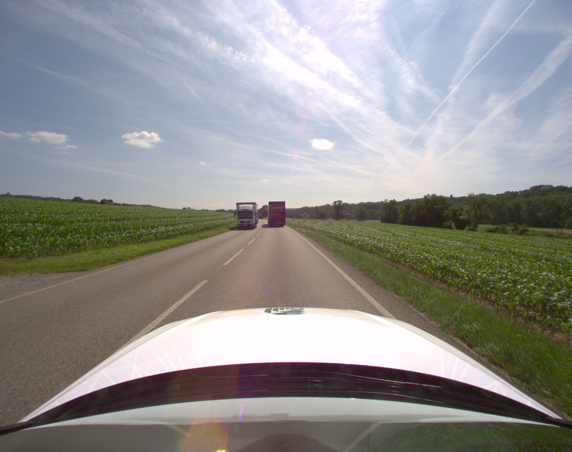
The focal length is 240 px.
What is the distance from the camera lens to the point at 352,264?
25.4 ft

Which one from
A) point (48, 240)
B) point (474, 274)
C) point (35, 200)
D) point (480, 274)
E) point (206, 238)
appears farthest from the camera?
point (35, 200)

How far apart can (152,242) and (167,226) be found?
871cm

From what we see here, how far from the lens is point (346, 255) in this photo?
29.6 feet

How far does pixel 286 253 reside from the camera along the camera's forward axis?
10.2 meters

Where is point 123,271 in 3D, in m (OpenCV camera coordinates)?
(-4.96, 1.34, 7.30)

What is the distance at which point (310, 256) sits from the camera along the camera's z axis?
9416 mm

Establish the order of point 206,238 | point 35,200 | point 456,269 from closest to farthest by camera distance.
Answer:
point 456,269 → point 206,238 → point 35,200

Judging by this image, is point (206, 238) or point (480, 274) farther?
point (206, 238)

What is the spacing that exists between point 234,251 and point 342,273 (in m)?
5.83

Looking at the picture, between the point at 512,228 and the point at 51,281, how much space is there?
3680 inches

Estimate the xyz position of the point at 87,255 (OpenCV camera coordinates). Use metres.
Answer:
(-8.14, 1.18, 9.76)

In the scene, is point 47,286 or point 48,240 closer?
point 47,286

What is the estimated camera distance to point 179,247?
1326 cm

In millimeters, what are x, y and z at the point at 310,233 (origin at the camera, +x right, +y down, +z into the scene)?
(1911, 597, 18995)

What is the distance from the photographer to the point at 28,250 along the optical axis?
31.2 feet

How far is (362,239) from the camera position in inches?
704

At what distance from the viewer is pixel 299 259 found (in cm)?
868

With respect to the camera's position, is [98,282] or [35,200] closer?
[98,282]

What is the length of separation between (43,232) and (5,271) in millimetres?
6777

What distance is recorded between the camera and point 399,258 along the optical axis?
11.2m

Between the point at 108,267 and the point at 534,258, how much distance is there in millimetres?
19515

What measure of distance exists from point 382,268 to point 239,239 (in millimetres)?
11926
